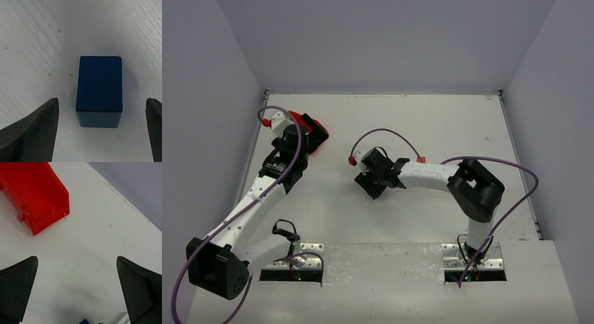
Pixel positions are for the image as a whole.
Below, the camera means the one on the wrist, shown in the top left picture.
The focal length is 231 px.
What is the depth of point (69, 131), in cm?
17.8
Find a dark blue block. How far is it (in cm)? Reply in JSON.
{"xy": [100, 83], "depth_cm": 14.4}
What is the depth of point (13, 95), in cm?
16.3
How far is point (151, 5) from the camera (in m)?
0.14
